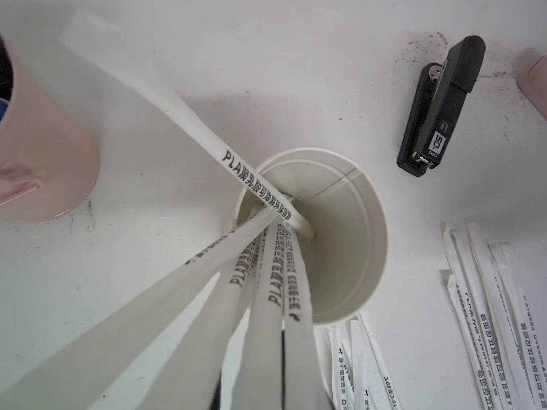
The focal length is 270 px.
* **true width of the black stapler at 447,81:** 5.9 centimetres.
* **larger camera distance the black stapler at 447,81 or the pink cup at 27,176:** The black stapler.
